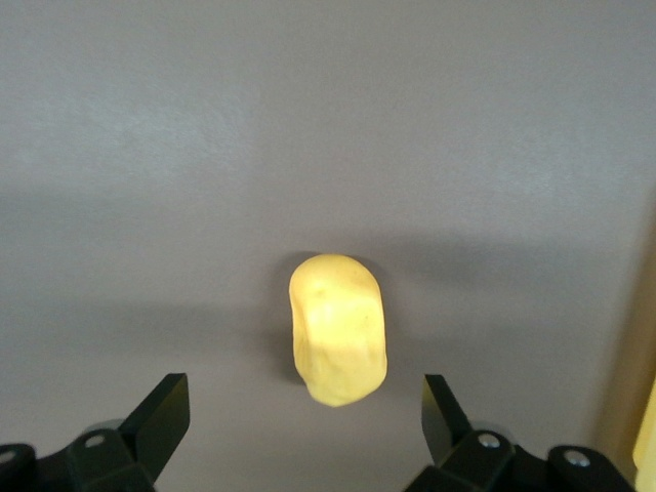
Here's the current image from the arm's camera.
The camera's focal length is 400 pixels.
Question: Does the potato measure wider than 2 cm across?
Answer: Yes

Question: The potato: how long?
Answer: 8.3 cm

